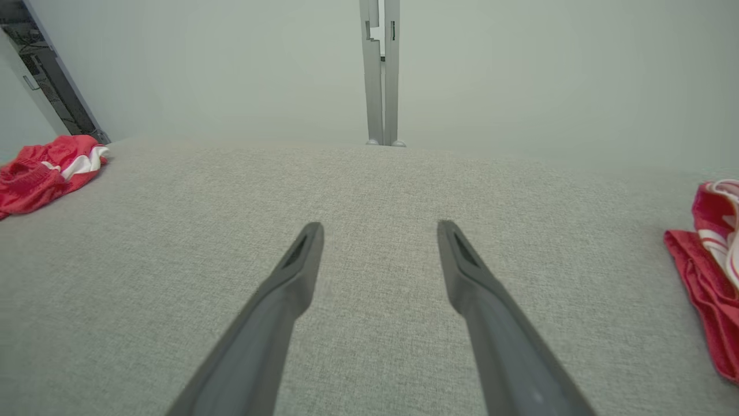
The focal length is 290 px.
Depth check: which is nearer the camera, the spot at pixel <650, 176> or the spot at pixel <137, 339>?
the spot at pixel <137, 339>
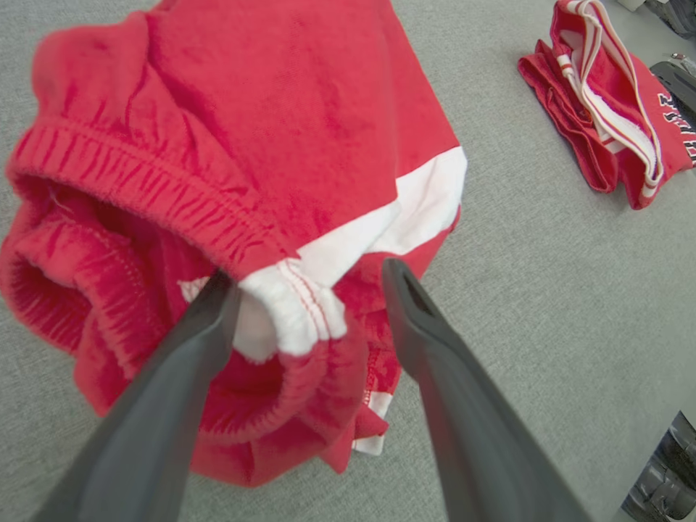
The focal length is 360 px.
Depth check: which is nearer the camera, the spot at pixel <307, 86> or the spot at pixel <56, 90>?
the spot at pixel <56, 90>
